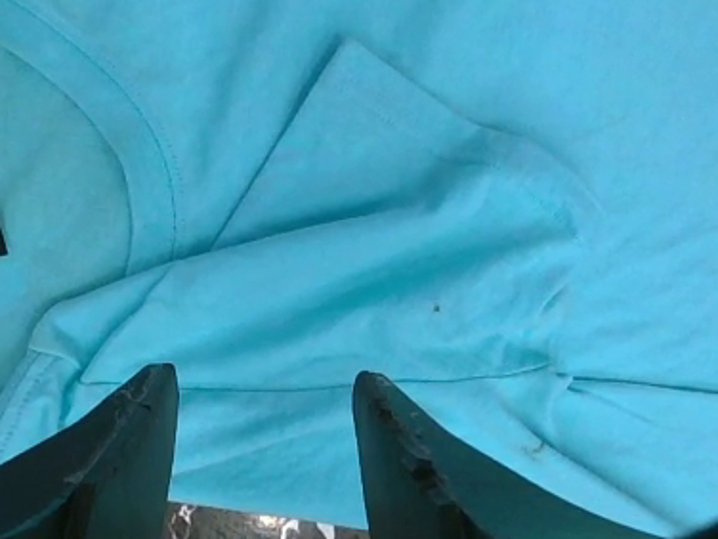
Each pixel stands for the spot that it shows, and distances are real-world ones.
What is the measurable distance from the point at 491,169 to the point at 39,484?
23.9cm

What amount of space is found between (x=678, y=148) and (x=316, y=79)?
6.40 inches

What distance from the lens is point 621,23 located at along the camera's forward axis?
324 millimetres

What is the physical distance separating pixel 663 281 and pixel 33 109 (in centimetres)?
27.1

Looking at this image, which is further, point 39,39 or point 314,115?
point 314,115

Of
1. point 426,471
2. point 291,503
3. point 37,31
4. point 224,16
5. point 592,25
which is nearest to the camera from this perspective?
point 426,471

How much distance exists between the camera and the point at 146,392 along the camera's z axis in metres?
0.12

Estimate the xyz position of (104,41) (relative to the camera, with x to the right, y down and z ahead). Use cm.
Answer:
(-9.4, -8.4, 26.6)

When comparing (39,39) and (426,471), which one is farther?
(39,39)

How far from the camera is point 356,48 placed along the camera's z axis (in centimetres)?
28.8

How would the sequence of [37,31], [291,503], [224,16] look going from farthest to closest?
[291,503], [224,16], [37,31]

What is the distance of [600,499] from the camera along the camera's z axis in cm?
33.0

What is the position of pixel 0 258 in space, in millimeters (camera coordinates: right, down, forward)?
(-133, -4, 262)

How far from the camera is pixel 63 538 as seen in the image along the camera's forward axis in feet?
0.23

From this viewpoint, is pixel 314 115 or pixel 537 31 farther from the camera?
pixel 537 31

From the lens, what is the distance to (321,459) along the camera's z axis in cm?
30.3

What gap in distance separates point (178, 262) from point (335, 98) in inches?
3.42

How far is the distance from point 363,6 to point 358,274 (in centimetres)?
10.3

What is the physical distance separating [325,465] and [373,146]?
130 mm

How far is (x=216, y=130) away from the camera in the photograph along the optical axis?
0.28m

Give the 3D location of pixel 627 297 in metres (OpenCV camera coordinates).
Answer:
(0.115, 0.012, 0.337)

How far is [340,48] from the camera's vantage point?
0.940ft

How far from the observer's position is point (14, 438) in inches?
9.97
